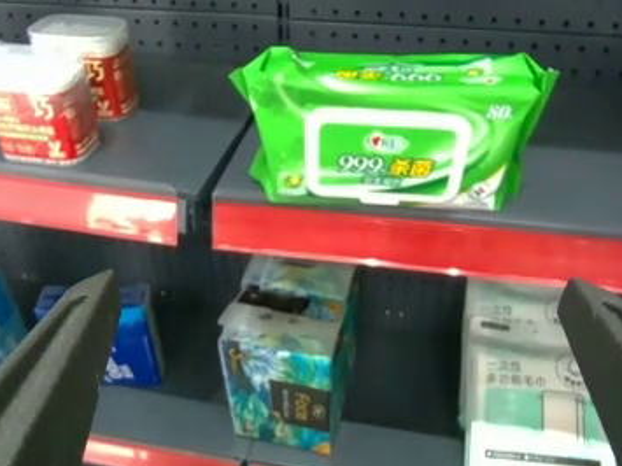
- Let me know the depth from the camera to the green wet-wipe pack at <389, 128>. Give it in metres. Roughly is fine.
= 0.40
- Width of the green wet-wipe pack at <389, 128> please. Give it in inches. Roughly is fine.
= 4
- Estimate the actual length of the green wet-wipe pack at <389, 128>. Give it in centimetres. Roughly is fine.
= 19
